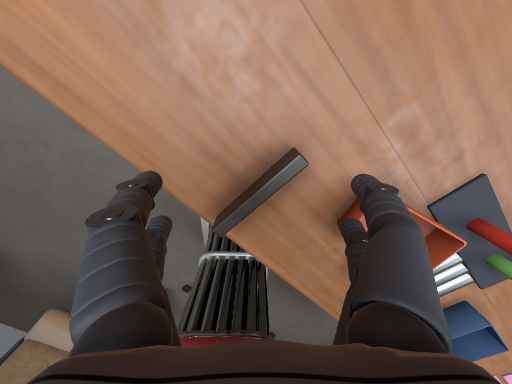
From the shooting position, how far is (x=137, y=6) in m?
0.203

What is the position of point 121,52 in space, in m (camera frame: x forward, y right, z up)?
(0.221, -0.165, 0.171)

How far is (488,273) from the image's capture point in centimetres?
38.0

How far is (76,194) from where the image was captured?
3.735 ft

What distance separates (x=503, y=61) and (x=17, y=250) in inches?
96.32

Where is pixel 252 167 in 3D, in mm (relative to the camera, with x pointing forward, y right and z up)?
(286, -6, 39)

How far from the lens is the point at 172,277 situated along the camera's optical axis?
57.98 inches

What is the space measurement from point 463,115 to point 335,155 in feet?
0.582

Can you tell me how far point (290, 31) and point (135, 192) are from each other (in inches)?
9.70

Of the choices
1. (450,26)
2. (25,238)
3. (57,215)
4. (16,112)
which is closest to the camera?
(450,26)

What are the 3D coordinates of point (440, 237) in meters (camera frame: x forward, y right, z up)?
(0.276, 0.283, -0.070)

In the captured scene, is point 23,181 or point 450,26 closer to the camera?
point 450,26

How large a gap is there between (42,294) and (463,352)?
2.683 m

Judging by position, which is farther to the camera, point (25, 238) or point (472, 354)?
point (25, 238)

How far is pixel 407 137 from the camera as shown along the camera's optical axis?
10.44 inches

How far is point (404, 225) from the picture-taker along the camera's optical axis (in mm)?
67

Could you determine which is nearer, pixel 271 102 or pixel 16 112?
pixel 271 102

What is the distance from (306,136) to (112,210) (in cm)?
24.9

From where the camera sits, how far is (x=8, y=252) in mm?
1355

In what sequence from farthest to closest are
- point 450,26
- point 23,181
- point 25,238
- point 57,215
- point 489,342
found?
point 25,238 > point 57,215 > point 23,181 > point 489,342 > point 450,26

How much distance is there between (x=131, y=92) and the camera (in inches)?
9.45

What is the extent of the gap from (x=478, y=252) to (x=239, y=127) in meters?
0.516

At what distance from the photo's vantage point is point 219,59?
8.82 inches
